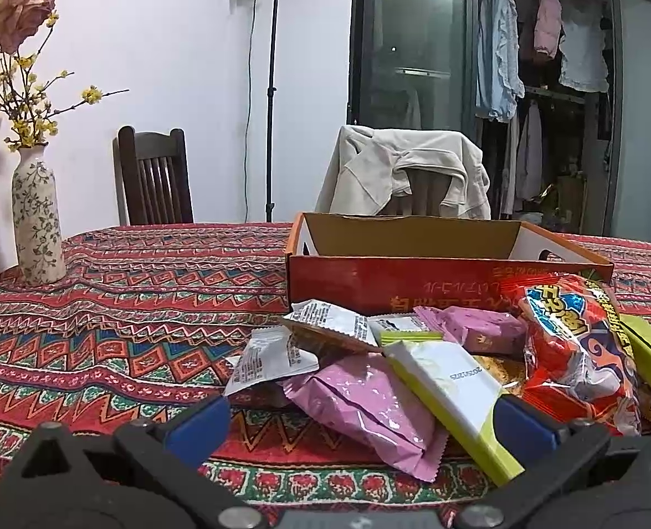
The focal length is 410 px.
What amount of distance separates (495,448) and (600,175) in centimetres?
404.0

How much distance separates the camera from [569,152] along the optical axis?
137.72 inches

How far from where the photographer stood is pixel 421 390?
0.223 metres

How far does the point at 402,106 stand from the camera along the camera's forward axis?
2130 mm

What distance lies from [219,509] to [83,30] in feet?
3.161

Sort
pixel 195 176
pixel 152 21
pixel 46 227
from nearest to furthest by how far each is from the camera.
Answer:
pixel 46 227, pixel 152 21, pixel 195 176

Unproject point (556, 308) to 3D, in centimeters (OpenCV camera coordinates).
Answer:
(16.8, 3.0, 26.8)

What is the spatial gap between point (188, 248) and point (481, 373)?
53.5cm

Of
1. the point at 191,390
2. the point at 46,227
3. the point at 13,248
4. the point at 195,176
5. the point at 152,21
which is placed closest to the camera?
the point at 191,390

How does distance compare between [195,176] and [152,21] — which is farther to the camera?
[195,176]

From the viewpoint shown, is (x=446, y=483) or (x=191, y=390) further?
(x=191, y=390)

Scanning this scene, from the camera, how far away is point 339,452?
21.4cm

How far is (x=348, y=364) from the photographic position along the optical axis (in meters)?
0.242

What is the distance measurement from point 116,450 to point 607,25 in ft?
12.258

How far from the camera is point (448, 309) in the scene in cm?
32.6

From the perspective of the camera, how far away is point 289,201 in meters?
2.020

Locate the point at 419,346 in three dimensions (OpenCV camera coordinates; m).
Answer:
(0.058, 0.050, 0.247)

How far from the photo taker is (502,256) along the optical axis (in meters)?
0.574

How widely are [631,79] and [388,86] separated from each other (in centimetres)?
161.8

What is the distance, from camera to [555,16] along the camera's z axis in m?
2.205

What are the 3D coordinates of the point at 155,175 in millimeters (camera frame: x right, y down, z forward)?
(-481, -255, 1084)

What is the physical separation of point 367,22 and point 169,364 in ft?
7.037

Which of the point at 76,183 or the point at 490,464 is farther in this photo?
the point at 76,183
